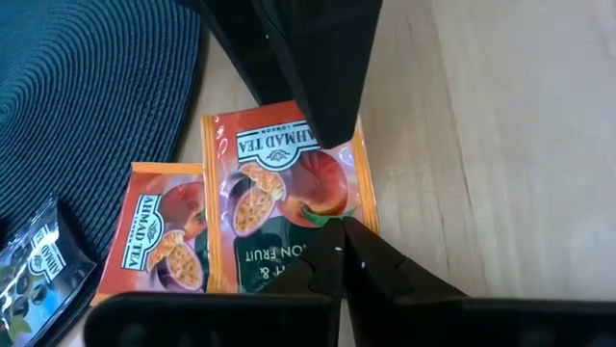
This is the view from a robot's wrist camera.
### Depth to the orange tea sachet located at (284, 197), please. (Unit: m) Number only.
0.115

### Can you see whether the spot at (449, 183) or the spot at (7, 164) is farther from the camera?
spot at (7, 164)

### How far is the orange tea sachet located at (284, 197) located from the spot at (7, 164)? (Unit: m) Number only.
0.197

### Estimate depth: the spot at (559, 177). (Unit: m) Number only.
0.091

### quick q: the spot at (400, 187) farther from cam than the spot at (143, 30)?
no

### the depth at the spot at (526, 197)? (Unit: m) Number only.
0.092

### The spot at (449, 183) from the spot at (559, 177), distance? (Unit: m) Number only.
0.030

### Given 0.06 metres, is the spot at (527, 133) nearer the camera than that?
no

